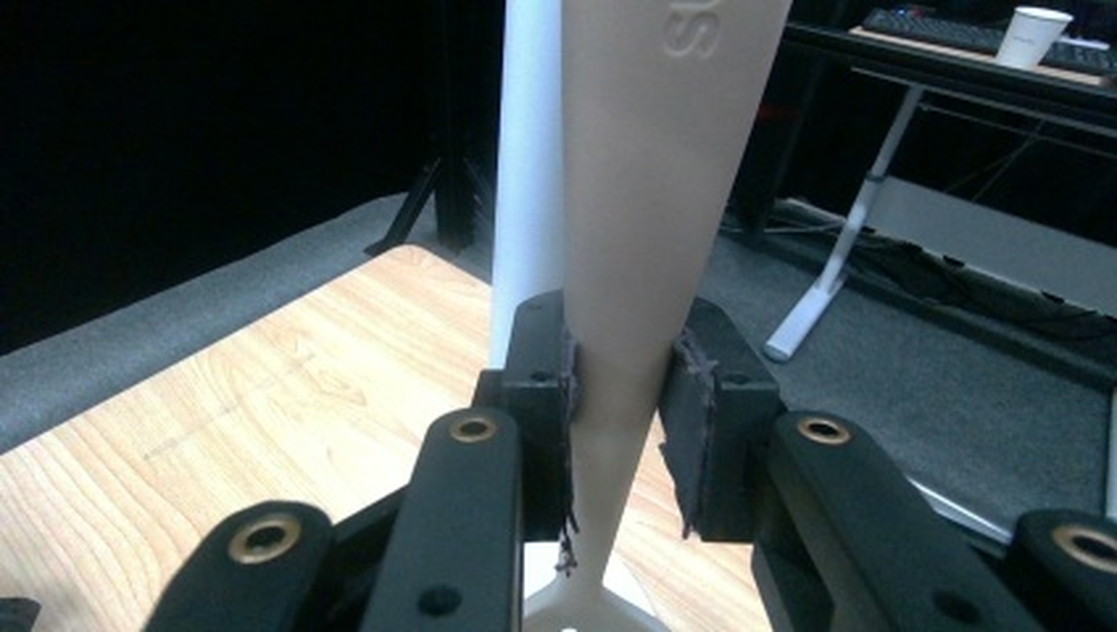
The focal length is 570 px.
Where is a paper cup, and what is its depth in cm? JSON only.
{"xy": [1020, 46], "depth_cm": 91.2}
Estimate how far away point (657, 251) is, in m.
0.075
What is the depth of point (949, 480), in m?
1.251
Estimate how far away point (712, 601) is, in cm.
38.5
